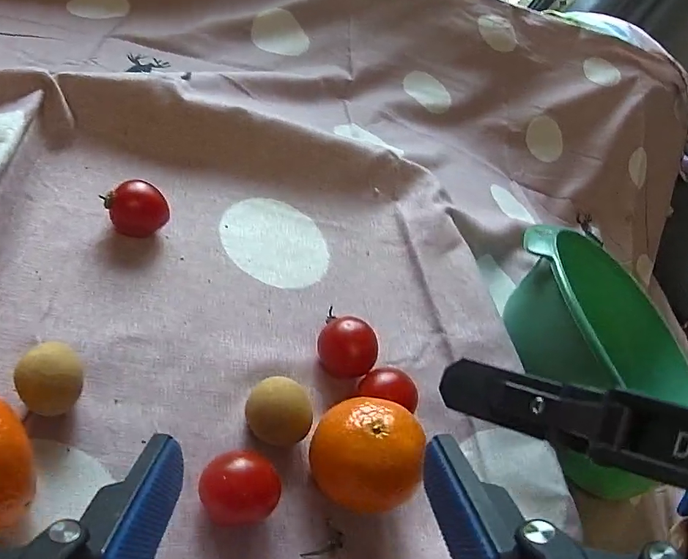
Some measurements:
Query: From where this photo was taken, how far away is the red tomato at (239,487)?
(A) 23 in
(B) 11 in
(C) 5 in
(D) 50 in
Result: C
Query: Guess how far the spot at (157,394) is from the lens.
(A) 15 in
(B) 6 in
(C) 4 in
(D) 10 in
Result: B
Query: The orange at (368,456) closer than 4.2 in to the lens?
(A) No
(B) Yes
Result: A
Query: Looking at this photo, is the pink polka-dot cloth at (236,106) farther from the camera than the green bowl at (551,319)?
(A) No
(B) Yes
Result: B
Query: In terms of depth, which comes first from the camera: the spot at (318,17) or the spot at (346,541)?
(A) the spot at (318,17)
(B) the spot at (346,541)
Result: B
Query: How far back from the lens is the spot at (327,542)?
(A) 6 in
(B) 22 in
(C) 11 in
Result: A
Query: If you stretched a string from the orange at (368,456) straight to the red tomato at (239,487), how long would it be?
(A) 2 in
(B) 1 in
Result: A
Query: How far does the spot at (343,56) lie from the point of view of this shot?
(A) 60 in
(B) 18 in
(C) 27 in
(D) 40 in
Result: B
